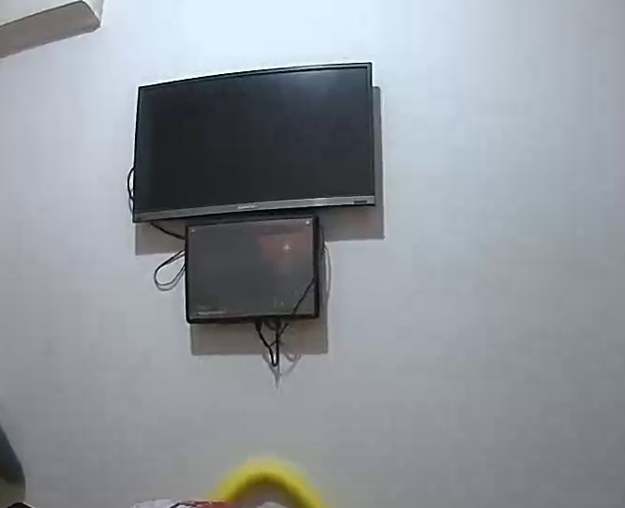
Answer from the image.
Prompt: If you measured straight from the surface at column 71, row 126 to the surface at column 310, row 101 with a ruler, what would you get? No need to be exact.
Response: roughly 0.8 m

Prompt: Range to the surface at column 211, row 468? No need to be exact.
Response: roughly 1.7 m

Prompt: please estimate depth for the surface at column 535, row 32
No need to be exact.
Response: roughly 1.7 m

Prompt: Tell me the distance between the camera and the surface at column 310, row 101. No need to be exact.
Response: roughly 1.7 m

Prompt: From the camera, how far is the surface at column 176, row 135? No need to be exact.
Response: roughly 1.7 m

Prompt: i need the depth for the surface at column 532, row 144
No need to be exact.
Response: roughly 1.6 m

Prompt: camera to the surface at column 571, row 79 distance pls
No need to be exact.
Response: roughly 1.7 m

